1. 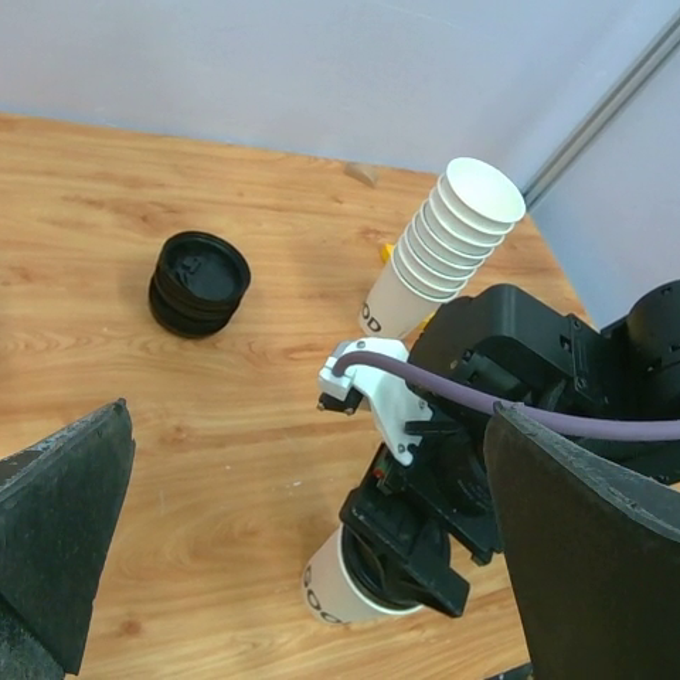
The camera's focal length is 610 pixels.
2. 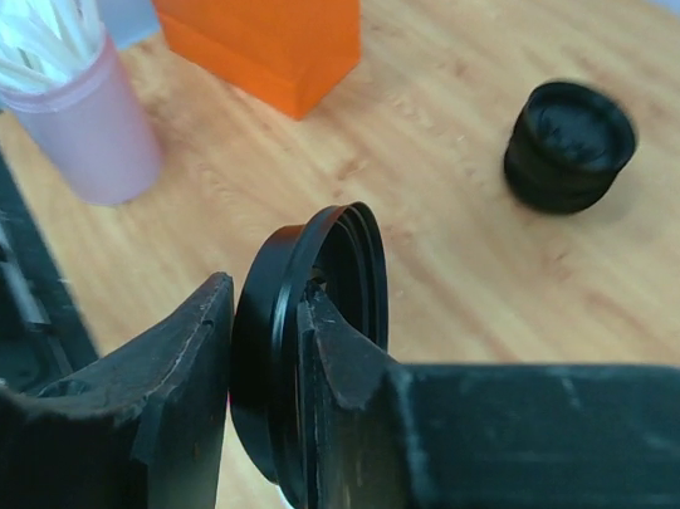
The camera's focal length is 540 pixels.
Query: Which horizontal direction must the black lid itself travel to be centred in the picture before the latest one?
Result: right
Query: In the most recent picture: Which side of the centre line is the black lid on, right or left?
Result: right
